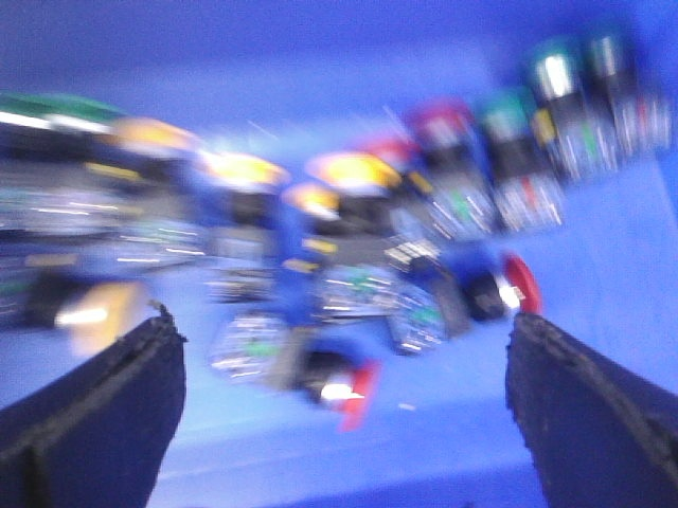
Estimate the real-world distance between point [603, 288] and point [561, 231]. Use a full sentence.
Answer: The straight-line distance between point [603, 288] and point [561, 231] is 3.7 centimetres.
Not the pixel distance, the real one: how far is point [423, 246] from point [616, 468]? Use a full sentence.
Answer: The vector from point [423, 246] to point [616, 468] has a length of 18.7 centimetres.
Depth to point [423, 246], please. Use a full sentence.
Answer: The camera's distance to point [423, 246] comes out to 25.8 centimetres.
Point [616, 468] and point [561, 231]: which is further from the camera? Use a full sentence.
Answer: Of point [616, 468] and point [561, 231], the one with the larger depth is point [561, 231].
Need to know if point [83, 377] is further from the camera than point [603, 288]. Answer yes or no.
Answer: no
